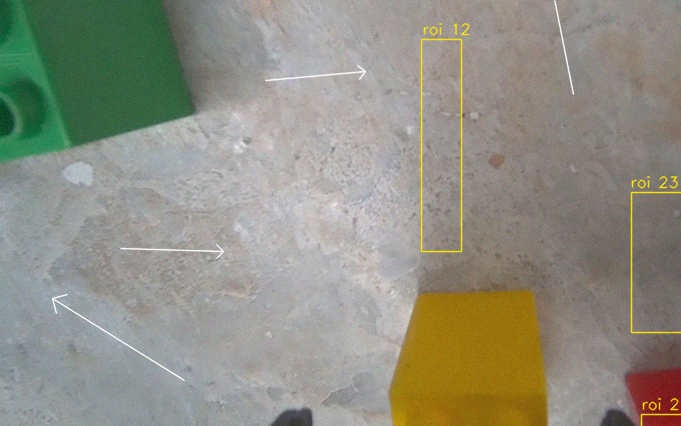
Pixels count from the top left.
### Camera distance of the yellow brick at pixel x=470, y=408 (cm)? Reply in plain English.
It's about 9.4 centimetres away.

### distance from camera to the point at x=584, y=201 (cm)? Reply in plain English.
Close to 11.1 centimetres.

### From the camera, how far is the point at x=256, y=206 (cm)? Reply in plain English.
Approximately 14.1 centimetres.

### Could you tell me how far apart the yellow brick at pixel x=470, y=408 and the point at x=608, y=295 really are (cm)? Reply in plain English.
Just about 5.3 centimetres.

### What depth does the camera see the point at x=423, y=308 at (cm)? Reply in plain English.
That's 12.6 centimetres.

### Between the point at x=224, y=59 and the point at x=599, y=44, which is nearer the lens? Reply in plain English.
It's the point at x=599, y=44.

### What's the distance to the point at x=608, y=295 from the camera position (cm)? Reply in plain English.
Around 11.7 centimetres.

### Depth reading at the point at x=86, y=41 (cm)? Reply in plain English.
Depth: 11.3 centimetres.

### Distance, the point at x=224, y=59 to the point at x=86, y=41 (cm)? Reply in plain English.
Roughly 2.9 centimetres in a straight line.

